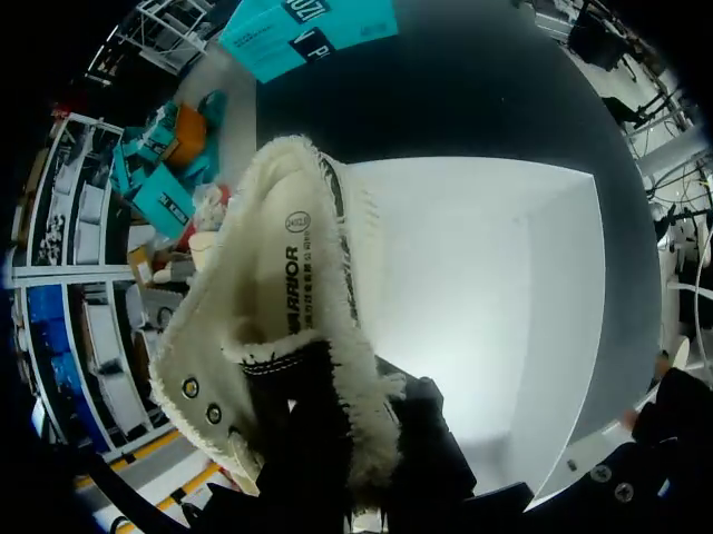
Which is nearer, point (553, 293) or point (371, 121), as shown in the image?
point (553, 293)

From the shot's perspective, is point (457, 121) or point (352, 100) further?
point (352, 100)

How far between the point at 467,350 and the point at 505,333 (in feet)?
0.17

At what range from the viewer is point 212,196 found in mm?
1172

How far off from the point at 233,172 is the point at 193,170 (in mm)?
286

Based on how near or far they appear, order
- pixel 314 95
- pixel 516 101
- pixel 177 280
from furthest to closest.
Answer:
1. pixel 177 280
2. pixel 314 95
3. pixel 516 101

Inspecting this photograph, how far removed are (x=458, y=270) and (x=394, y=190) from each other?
12.1cm

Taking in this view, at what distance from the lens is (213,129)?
1.16 m

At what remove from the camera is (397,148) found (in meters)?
0.27

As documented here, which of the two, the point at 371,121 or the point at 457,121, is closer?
the point at 457,121

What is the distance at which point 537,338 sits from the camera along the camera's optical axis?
0.766 feet

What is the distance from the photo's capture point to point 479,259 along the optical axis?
0.818ft

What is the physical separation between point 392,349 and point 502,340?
139 millimetres

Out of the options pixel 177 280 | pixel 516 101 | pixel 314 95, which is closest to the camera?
pixel 516 101

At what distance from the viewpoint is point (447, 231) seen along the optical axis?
0.26 metres

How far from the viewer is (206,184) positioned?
1.20m

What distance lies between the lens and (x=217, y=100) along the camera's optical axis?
112.3cm

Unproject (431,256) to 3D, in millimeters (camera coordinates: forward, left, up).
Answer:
(263, -78, 21)

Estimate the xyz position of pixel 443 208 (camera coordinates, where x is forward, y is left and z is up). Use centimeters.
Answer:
(25.7, -9.4, 7.7)

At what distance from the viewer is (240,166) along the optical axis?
4.057ft

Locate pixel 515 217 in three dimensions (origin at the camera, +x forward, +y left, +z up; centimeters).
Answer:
(23.7, -18.4, 6.9)

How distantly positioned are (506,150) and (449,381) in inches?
12.12

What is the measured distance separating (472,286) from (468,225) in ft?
0.23
